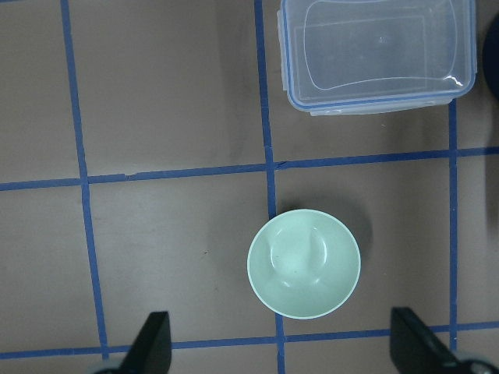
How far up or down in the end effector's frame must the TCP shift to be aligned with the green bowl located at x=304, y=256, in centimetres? Down: 6.4 centimetres.
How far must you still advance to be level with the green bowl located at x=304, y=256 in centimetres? 31.5 centimetres.
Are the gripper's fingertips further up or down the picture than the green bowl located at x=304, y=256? Down.
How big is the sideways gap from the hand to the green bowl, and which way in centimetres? Right: 5.7 centimetres.
